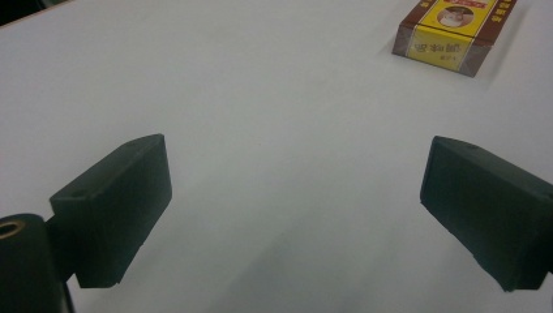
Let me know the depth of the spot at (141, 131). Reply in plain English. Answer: About 19 cm from the camera.
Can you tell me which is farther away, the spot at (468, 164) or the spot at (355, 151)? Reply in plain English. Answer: Probably the spot at (355, 151).
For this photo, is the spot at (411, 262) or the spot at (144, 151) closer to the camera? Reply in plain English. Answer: The spot at (144, 151) is closer to the camera.
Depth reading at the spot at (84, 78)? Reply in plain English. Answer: About 23 cm.
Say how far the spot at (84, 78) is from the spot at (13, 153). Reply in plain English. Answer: 8 cm
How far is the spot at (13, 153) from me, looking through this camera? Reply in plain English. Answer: I'd estimate 18 cm.
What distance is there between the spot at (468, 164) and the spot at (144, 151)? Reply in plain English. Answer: They're about 9 cm apart.
